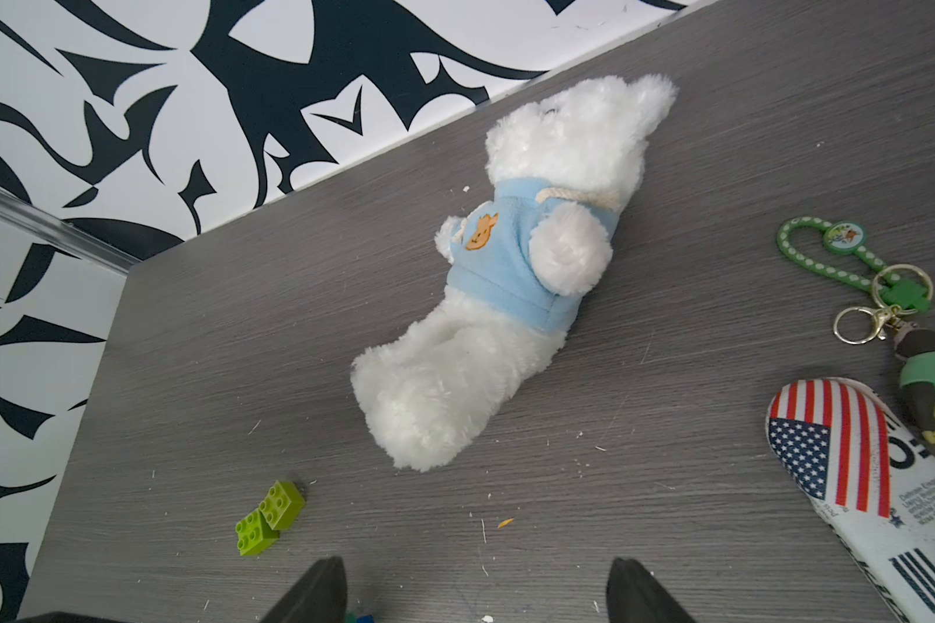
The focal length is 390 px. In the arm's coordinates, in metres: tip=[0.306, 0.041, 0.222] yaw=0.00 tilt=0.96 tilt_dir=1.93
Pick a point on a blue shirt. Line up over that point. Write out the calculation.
Blue shirt: pixel (507, 285)
Where the gripper would land: (621, 552)
Gap right in the image: about -0.041 m
Gap up in the image: about 0.157 m
Image right, in the arm's axes = (cos(yaw), sin(yaw)) = (cos(0.00), sin(0.00)) = (1.000, 0.000)
Image up, in the arm's axes = (-sin(yaw), cos(yaw)) = (0.000, 1.000)
Move = gap right * image right + gap up * image up = -0.041 * (1.000, 0.000) + 0.157 * (0.000, 1.000) = (-0.041, 0.157) m
Target = tip + move = (0.306, 0.041) + (-0.041, 0.157) = (0.265, 0.198) m
Distance to move = sqrt((-0.041)^2 + 0.157^2) = 0.162 m
Lined up to begin with (within 0.02 m)? 0.162 >= 0.02, so no
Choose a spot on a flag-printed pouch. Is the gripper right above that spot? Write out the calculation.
Flag-printed pouch: pixel (890, 522)
Where the gripper would land: (621, 552)
Gap right in the image: about 0.137 m
Gap up in the image: about 0.017 m
Image right, in the arm's axes = (cos(yaw), sin(yaw)) = (cos(0.00), sin(0.00)) = (1.000, 0.000)
Image up, in the arm's axes = (-sin(yaw), cos(yaw)) = (0.000, 1.000)
Move = gap right * image right + gap up * image up = 0.137 * (1.000, 0.000) + 0.017 * (0.000, 1.000) = (0.137, 0.017) m
Target = tip + move = (0.306, 0.041) + (0.137, 0.017) = (0.443, 0.058) m
Distance to move = sqrt(0.137^2 + 0.017^2) = 0.138 m
Lined up (within 0.02 m)? 0.138 >= 0.02, so no
